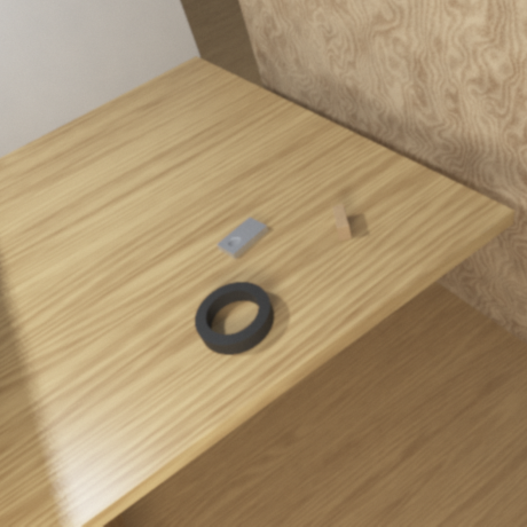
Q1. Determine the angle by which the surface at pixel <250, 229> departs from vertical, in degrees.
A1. 89

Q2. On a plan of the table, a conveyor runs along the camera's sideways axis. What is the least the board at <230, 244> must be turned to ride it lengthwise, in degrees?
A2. 44

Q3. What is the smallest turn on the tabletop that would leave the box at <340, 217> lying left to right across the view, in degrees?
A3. 88

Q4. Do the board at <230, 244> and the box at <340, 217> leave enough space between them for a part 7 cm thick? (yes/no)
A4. Yes

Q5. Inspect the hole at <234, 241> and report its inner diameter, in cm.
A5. 2

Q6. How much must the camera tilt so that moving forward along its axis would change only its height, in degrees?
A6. 47

